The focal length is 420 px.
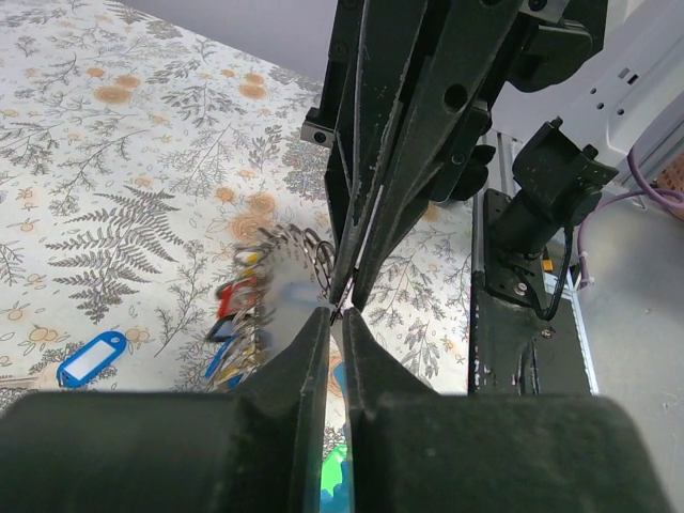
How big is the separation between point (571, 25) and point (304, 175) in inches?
14.52

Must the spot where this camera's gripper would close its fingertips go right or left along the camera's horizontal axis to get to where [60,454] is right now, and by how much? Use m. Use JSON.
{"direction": "left", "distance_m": 0.018}

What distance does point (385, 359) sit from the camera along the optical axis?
9.6cm

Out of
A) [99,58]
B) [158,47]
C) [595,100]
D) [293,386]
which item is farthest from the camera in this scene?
[158,47]

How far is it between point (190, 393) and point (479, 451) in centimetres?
2.4

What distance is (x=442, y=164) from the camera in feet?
0.602

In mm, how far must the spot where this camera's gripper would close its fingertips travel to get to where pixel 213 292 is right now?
229

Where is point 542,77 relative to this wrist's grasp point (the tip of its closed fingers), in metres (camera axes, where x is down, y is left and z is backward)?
(-0.093, -0.083, -0.016)

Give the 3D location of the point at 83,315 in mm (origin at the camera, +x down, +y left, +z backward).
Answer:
(40, 194, -306)

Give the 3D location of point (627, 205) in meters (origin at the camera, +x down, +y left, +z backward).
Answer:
(-0.093, -0.471, -0.683)

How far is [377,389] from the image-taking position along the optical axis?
7.8 cm

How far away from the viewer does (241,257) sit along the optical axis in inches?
15.20

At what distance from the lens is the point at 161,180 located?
424mm

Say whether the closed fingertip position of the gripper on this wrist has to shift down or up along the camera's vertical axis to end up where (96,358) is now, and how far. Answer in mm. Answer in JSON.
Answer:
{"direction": "down", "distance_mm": 49}

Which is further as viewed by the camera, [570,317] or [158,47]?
[158,47]

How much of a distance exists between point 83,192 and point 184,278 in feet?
0.445

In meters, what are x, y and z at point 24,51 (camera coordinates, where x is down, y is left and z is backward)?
(-0.257, 0.392, -0.504)

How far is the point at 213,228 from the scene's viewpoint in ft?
1.311

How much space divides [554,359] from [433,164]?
0.315 m

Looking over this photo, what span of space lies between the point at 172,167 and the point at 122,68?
21.3cm

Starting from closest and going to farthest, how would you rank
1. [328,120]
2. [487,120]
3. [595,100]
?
1. [487,120]
2. [328,120]
3. [595,100]

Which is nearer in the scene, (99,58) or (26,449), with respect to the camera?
(26,449)

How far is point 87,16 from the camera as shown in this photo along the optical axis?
0.605m

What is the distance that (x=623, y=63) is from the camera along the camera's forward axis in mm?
364

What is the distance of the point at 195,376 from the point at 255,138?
323 mm

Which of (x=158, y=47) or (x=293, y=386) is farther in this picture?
(x=158, y=47)

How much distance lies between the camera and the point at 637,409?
394mm
